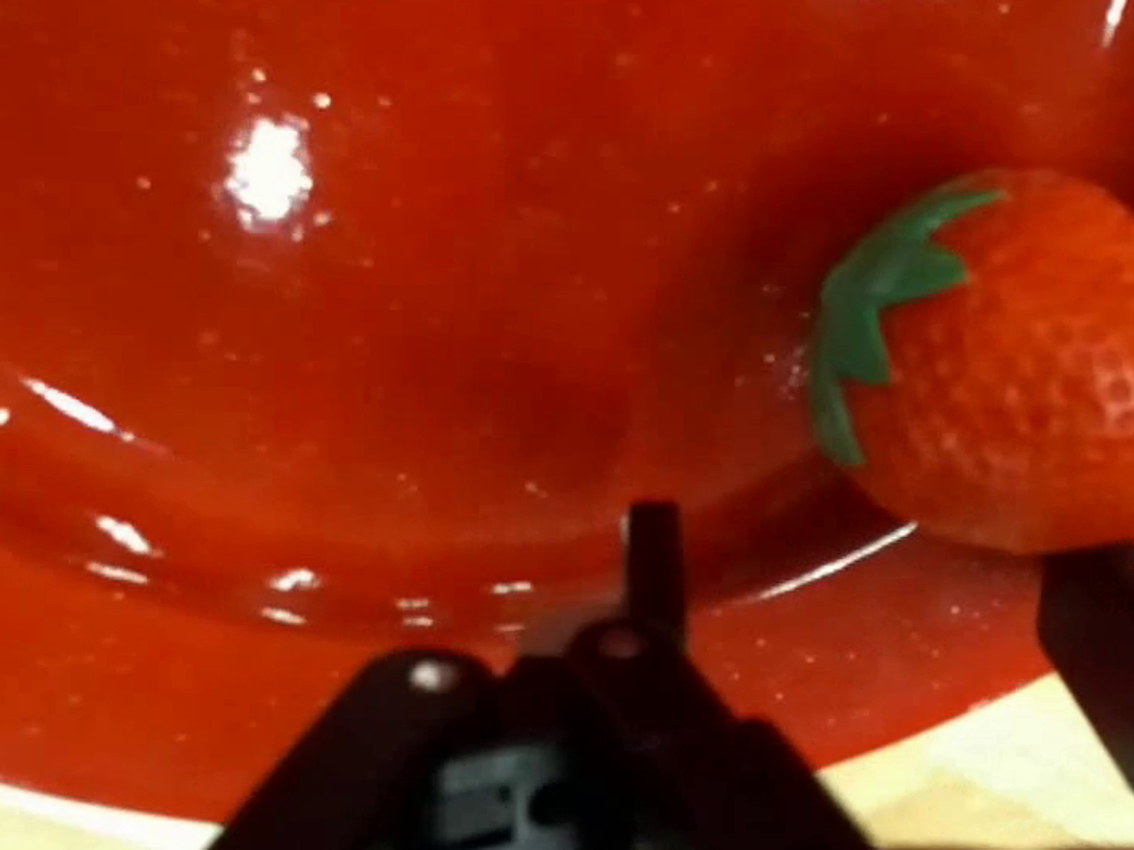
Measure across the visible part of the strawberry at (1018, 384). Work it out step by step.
Physical size: about 4.6 cm
Edges: (981, 171), (1047, 552)
Size in the image = sqrt((1047 - 981)^2 + (552 - 171)^2) = 387 px
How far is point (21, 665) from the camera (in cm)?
16.8
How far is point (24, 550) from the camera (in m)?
0.163
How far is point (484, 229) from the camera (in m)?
0.148
